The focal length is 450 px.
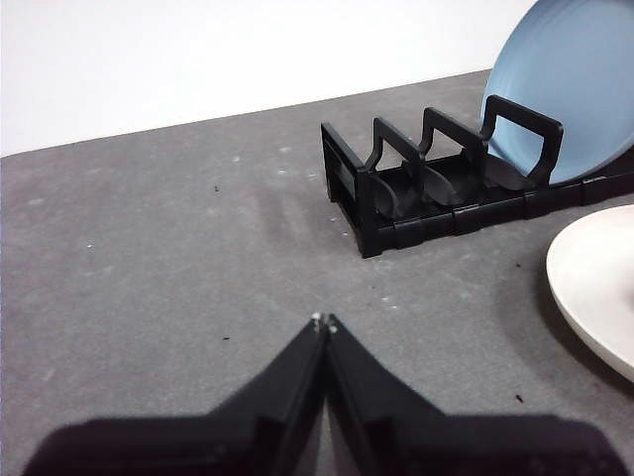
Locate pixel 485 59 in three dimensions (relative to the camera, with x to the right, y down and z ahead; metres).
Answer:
(0.289, -0.322, 0.810)

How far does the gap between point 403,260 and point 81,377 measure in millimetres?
240

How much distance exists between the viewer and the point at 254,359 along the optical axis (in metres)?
0.286

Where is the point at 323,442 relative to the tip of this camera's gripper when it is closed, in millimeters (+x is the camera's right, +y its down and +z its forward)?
(-1, 78, 100)

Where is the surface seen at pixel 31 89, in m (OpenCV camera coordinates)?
(-0.434, -0.220, 0.667)

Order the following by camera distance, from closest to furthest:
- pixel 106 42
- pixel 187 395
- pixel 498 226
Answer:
pixel 187 395 < pixel 498 226 < pixel 106 42

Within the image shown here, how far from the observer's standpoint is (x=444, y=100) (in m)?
0.694

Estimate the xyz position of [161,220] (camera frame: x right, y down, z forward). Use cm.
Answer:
(-16.5, -1.8, 45.7)

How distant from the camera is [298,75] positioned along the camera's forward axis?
2.460 feet

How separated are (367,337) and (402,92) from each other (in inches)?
22.21

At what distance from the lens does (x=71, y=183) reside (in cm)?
56.5

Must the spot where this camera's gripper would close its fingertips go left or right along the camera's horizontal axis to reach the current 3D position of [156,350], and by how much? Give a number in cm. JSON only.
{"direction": "left", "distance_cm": 11.2}

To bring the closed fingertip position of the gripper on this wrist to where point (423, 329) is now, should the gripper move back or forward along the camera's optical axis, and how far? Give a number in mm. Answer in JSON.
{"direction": "forward", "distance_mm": 161}

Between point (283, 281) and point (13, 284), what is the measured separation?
0.236m

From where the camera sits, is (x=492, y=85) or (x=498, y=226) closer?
(x=498, y=226)

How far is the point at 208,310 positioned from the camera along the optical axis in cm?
33.0

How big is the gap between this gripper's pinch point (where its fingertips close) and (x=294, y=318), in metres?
0.185

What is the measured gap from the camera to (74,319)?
338 mm

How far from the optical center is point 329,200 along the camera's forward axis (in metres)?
0.457

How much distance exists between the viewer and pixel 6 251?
1.434 ft

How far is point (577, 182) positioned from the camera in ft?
1.261

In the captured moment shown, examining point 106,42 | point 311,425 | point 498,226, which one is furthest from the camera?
point 106,42

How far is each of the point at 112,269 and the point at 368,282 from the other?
0.221m

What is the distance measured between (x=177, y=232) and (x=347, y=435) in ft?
1.238

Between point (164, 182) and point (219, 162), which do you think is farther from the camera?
point (219, 162)

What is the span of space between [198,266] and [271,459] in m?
0.333
